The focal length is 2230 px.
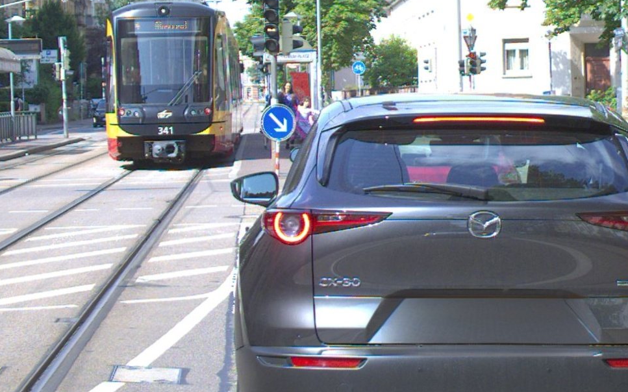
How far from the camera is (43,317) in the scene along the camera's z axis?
15.3 m

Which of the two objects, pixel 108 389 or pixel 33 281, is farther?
pixel 33 281

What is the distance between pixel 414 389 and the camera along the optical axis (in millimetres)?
7612

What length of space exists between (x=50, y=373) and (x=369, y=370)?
493 cm

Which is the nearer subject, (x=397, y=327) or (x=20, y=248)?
(x=397, y=327)

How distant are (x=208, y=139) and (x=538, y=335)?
125ft

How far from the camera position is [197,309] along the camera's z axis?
15766 millimetres

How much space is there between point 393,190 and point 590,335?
3.48 feet

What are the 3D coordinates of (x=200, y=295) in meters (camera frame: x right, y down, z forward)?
(-0.85, 0.74, 16.79)

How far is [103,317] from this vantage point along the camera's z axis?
15468 millimetres

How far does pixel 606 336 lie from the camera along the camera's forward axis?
25.0 ft

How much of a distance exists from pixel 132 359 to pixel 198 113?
3204cm

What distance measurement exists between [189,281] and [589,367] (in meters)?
10.7

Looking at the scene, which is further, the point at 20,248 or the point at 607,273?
the point at 20,248

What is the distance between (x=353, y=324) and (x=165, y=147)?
3826 centimetres

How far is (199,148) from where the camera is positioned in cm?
4463

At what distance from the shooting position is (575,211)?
304 inches

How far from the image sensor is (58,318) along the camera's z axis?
599 inches

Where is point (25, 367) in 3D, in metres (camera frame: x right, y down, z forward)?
(-1.62, 0.95, 12.62)

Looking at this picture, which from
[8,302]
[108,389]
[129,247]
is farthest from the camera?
[129,247]

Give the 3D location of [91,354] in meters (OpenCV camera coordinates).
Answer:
(-1.30, 0.91, 13.10)

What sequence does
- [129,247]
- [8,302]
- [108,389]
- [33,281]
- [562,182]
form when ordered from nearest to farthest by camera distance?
[562,182]
[108,389]
[8,302]
[33,281]
[129,247]

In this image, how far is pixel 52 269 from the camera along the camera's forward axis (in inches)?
775
